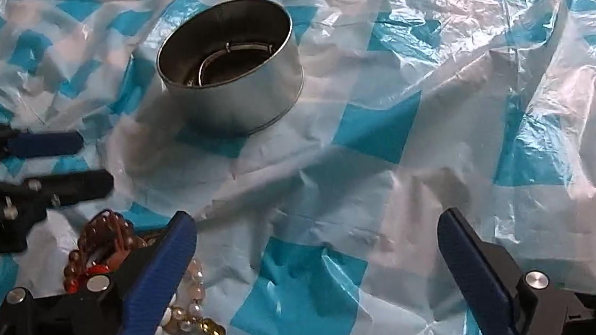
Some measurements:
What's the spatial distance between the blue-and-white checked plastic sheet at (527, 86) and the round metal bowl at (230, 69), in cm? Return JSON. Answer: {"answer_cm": 21.1}
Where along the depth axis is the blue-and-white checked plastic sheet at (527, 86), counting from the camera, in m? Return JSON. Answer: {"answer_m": 0.175}
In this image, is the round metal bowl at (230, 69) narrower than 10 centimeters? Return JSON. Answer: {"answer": true}
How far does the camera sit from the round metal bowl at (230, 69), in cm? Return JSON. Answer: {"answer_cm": 24.4}
